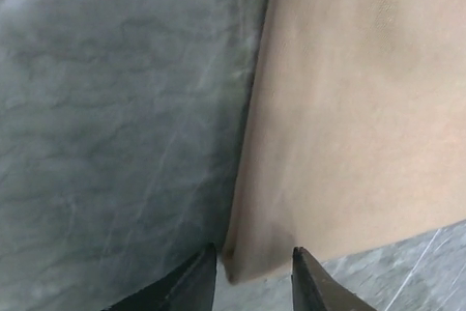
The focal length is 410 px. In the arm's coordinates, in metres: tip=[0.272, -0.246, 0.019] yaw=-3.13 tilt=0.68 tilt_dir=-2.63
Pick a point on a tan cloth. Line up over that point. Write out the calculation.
Tan cloth: at (425, 85)
Spot straight below the gripper: (247, 251)
Gap right in the picture ≈ 0.082 m
Gap up in the picture ≈ 0.050 m
Picture right, in the arm's axes = (cos(yaw), sin(yaw)) = (cos(-3.13), sin(-3.13)) = (-1.000, -0.012)
Picture up, in the arm's axes = (-sin(yaw), cos(yaw)) = (0.012, -1.000)
Move = gap right × picture right + gap up × picture up = 0.082 × (-1.000, -0.012) + 0.050 × (0.012, -1.000) = (-0.081, -0.051) m
Goal = tip + move = (0.272, -0.246) + (-0.081, -0.051) = (0.191, -0.297) m
Distance to move = √((-0.081)² + (-0.051)²) = 0.096 m
Lined up already (within 0.02 m)? 0.096 ≥ 0.02, so no
